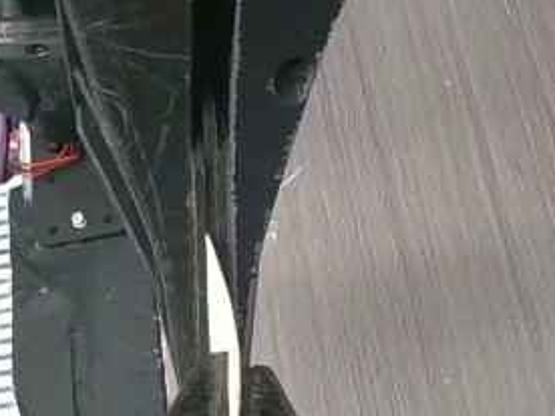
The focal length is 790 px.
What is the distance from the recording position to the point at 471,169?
0.522 metres

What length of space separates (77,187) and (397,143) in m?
0.222

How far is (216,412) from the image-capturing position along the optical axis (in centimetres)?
11.0

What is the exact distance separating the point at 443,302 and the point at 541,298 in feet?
0.193

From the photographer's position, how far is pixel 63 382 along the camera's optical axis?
1.648 feet

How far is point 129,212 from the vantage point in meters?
0.201

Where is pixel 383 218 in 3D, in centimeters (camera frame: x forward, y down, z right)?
(51.8, 0.7, 6.8)

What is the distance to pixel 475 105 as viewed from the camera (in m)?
0.538

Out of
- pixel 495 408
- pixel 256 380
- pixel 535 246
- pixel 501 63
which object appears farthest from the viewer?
pixel 501 63

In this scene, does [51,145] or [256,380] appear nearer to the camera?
[256,380]

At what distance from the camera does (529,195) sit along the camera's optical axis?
50.9 cm

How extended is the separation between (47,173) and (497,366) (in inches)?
13.03

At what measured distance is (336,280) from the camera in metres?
0.506

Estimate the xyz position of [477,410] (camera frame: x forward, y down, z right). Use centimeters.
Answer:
(46.2, 12.1, 11.9)

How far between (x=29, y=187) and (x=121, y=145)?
43.7 cm

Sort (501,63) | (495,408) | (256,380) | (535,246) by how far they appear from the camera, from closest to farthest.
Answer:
(256,380)
(495,408)
(535,246)
(501,63)

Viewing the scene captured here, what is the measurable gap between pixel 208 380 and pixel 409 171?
415 mm

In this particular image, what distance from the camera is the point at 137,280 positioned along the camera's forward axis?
0.523 metres

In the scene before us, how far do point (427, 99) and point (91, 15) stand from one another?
441mm

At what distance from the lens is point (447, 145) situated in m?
0.530

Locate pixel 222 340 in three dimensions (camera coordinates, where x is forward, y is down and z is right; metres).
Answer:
(0.164, 0.028, -0.012)

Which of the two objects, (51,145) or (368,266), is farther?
(51,145)
